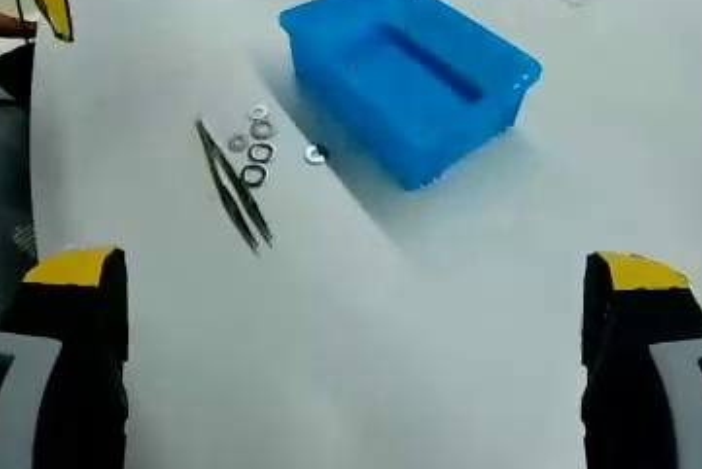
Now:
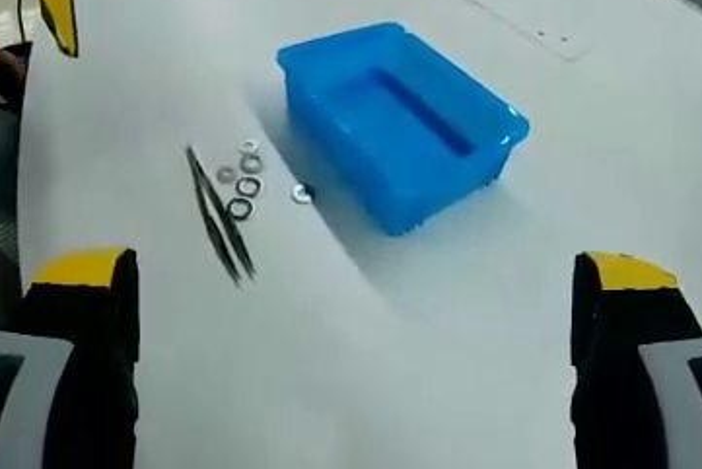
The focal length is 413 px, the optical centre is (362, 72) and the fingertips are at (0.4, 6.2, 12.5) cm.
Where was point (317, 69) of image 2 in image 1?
[322, 28]
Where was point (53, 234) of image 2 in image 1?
[67, 223]
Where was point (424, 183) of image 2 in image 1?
[438, 134]
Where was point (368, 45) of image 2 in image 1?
[372, 1]
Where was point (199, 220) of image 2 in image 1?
[213, 191]
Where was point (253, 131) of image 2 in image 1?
[262, 96]
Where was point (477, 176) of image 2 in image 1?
[491, 123]
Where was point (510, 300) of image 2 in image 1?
[532, 249]
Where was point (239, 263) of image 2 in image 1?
[255, 230]
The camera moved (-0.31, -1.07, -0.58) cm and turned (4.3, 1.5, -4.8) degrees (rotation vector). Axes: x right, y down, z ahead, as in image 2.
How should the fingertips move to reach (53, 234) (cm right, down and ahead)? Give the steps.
Same point in image 1: (67, 223)
Lens distortion: too large to triangulate
Depth ≈ 20.7 cm
Right of the camera ≈ -21.1 cm
Down from the camera ≈ 11.0 cm
From the fingertips = (right, down, depth) - fingertips = (-21.1, 11.0, 20.7) - (0.4, 6.2, 12.5) = (-21.5, 4.8, 8.2) cm
Between the fingers? no
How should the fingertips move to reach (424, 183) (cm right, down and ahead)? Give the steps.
Same point in image 1: (438, 134)
Lens distortion: too large to triangulate
Depth ≈ 22.3 cm
Right of the camera ≈ 3.5 cm
Down from the camera ≈ 6.2 cm
From the fingertips = (right, down, depth) - fingertips = (3.5, 6.2, 22.3) - (0.4, 6.2, 12.5) = (3.1, 0.0, 9.8) cm
Between the fingers? no
